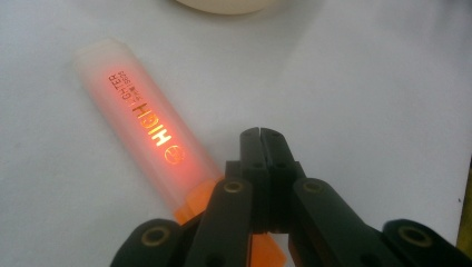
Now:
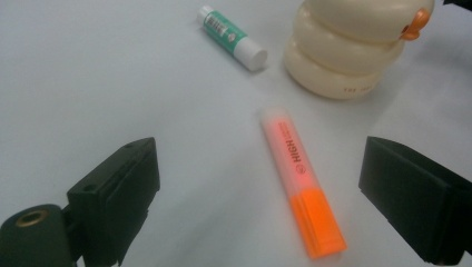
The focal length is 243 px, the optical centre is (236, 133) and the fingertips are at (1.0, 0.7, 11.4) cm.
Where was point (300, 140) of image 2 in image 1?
[165, 99]
